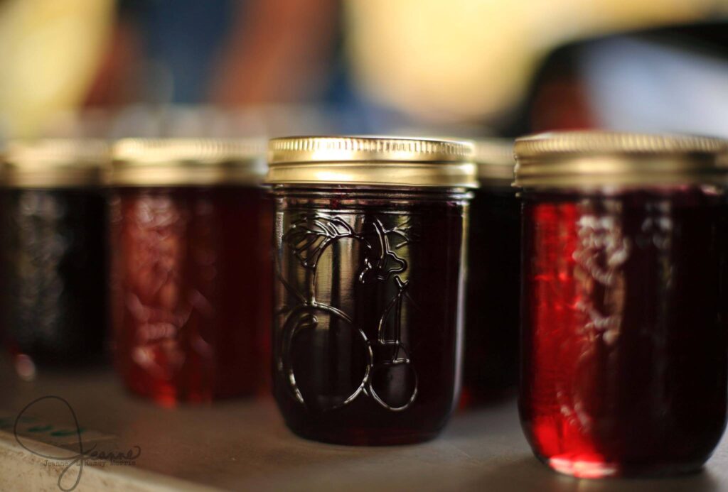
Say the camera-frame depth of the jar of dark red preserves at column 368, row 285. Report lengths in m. Around 0.409 meters.
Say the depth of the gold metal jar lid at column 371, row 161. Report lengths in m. Around 0.408 meters.
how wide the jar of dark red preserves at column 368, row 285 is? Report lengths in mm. Around 63 millimeters.
